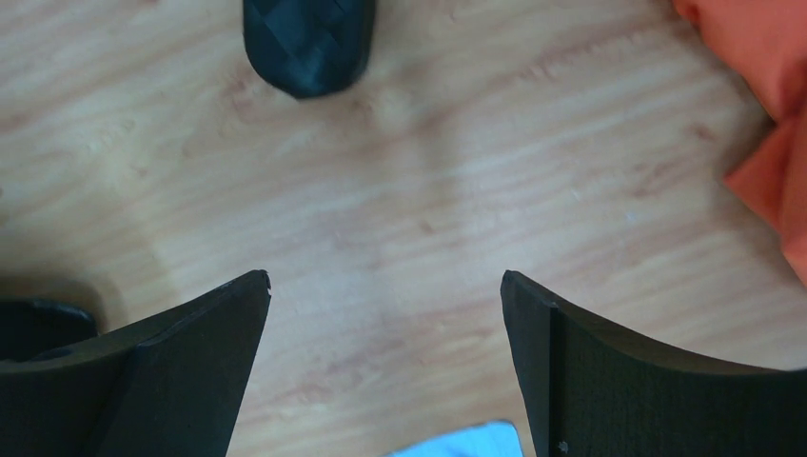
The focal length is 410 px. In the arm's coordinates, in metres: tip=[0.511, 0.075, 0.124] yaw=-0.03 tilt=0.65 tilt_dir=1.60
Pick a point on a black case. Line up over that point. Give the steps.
Black case: at (306, 38)
Going straight down, the gripper lands at: (396, 224)
Error right in the image ≈ -0.038 m
Error up in the image ≈ 0.094 m
Image right, in the arm's axes = (cos(yaw), sin(yaw)) = (cos(-0.03), sin(-0.03)) = (1.000, -0.030)
Image up, in the arm's axes = (-sin(yaw), cos(yaw)) = (0.030, 1.000)
Move = error right × image right + error up × image up = -0.038 × (1.000, -0.030) + 0.094 × (0.030, 1.000) = (-0.035, 0.095) m
Goal = tip + move = (0.511, 0.075) + (-0.035, 0.095) = (0.476, 0.170) m
Length of the move = √((-0.035)² + 0.095²) = 0.101 m
Already lined up (within 0.02 m)? 0.101 ≥ 0.02, so no
